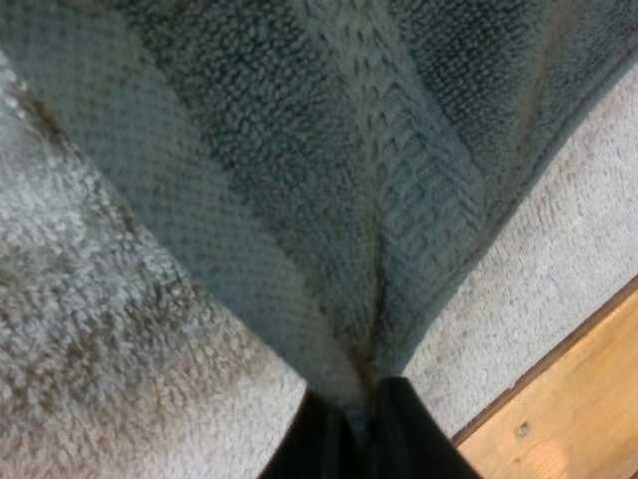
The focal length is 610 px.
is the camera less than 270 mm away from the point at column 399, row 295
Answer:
yep
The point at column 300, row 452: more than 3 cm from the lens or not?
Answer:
yep
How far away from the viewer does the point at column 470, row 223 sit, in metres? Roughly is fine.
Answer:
The point at column 470, row 223 sits about 0.13 m away.
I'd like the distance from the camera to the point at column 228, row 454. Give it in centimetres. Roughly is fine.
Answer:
The camera is 16 cm from the point at column 228, row 454.
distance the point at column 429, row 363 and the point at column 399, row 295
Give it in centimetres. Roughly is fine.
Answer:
About 7 cm, straight-line.
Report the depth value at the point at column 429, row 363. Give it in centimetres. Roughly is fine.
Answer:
Somewhere near 19 cm.
